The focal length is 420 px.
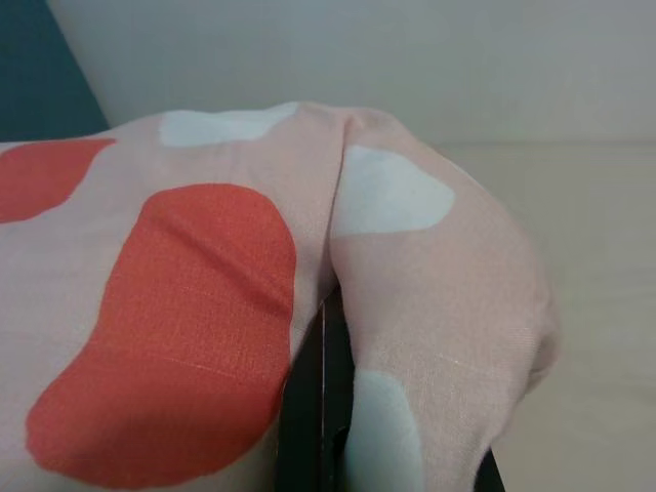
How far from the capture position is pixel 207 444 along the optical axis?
0.240 feet

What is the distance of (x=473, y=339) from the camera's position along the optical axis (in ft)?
0.24

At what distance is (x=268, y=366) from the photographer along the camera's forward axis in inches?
3.28

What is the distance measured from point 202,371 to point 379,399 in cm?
3.4

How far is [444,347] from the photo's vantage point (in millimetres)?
72

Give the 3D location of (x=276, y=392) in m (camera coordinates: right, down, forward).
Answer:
(-0.012, 0.030, 0.082)

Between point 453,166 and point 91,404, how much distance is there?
103 mm

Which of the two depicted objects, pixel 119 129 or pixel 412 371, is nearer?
pixel 412 371

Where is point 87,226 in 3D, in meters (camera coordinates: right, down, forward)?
(-0.060, -0.004, 0.100)

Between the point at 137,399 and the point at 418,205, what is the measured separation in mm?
71

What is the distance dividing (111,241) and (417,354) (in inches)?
2.85

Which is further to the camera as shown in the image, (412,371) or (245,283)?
(245,283)

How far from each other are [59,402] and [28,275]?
0.04 metres

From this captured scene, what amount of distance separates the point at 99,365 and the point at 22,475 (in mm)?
19

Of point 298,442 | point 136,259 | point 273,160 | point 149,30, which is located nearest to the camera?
point 298,442

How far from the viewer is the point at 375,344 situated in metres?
0.07

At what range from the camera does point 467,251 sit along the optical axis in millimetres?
89

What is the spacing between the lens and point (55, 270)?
0.09m

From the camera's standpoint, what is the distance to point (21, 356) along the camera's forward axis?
0.253 ft

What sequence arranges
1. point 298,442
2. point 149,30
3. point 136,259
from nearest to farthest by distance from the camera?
point 298,442 < point 136,259 < point 149,30

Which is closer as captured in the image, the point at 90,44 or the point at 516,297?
the point at 516,297

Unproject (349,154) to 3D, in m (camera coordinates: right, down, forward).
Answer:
(0.004, -0.025, 0.120)

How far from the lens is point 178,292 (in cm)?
8.5
